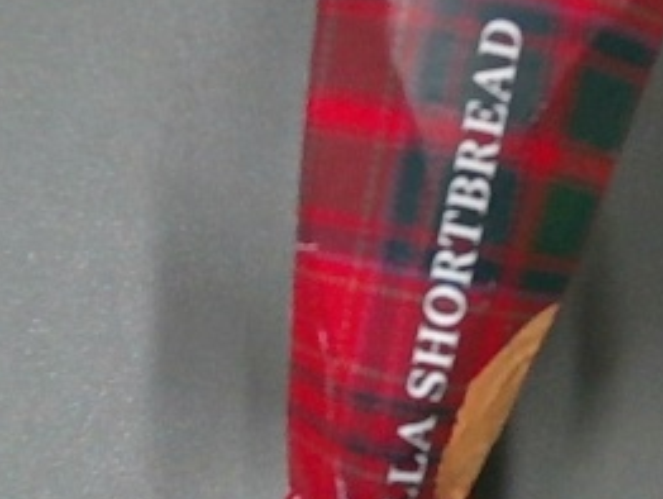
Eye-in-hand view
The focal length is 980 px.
front-most of the point at (137, 277), the tartan carton @ (464, 317) ... the tartan carton @ (464, 317)
the point at (355, 302) depth from viewpoint ... 13.2 cm
camera depth of the point at (180, 472) ... 21.2 cm
range to the point at (211, 287) ... 20.7 cm
distance from camera to the point at (264, 125) ... 20.2 cm
the point at (140, 274) distance from viewpoint ... 20.7 cm
the point at (175, 312) distance from viewpoint ... 20.8 cm
